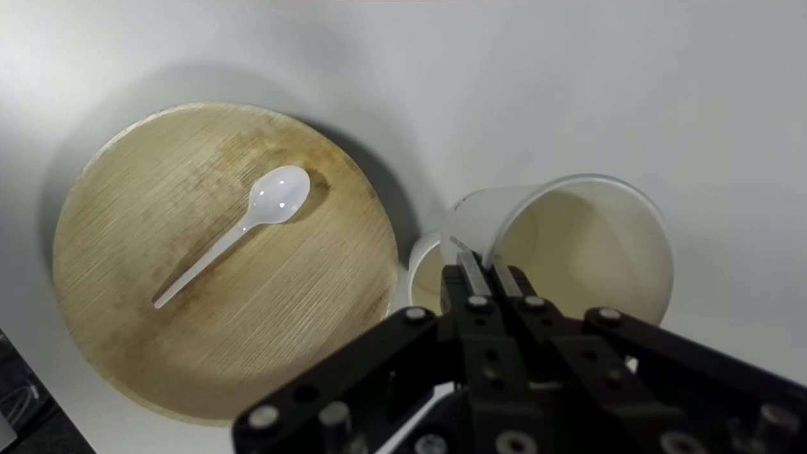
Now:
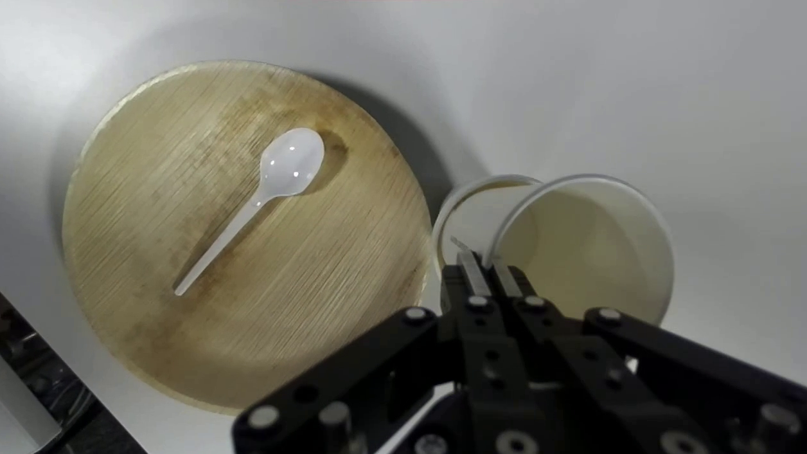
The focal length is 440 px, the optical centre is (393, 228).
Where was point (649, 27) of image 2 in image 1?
[585, 111]
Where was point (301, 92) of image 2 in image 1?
[295, 135]
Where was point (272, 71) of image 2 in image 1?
[272, 115]
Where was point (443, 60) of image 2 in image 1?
[417, 120]
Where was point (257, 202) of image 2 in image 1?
[243, 227]
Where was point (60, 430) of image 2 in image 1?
[14, 437]
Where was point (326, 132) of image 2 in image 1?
[312, 171]
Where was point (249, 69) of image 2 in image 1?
[251, 112]
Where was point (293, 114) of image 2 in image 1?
[285, 152]
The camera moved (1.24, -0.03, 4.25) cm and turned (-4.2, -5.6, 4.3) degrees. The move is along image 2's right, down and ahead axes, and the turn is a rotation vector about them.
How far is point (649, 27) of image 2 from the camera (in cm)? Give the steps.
Match in image 1: (585, 111)
Lens distortion: small
Without the rotation = (585, 111) rotated by (4.2, 5.6, -4.3) degrees = (633, 52)
Disparity in y = 52 - 27 = 25 px
Pixels from centre = 52 - 228 = -176 px
Depth = (focal length * move down - pixels from centre * move ahead) / disparity = (440 * (-0.03) - (-176) * 4.25) / 25 = (-13.2 - (-748)) / 25 = 734.8 / 25 = 29.4 cm
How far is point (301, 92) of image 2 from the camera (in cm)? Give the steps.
Match in image 1: (295, 135)
Lens distortion: small
Without the rotation = (295, 135) rotated by (4.2, 5.6, -4.3) degrees = (330, 109)
Disparity in x = 330 - 301 = 29 px
Pixels from centre = 330 - 393 = -63 px
Depth = (focal length * move right - pixels from centre * move ahead) / disparity = (440 * 1.24 - (-63) * 4.25) / 29 = (545.6 - (-267.75)) / 29 = 813.35 / 29 = 28.0 cm
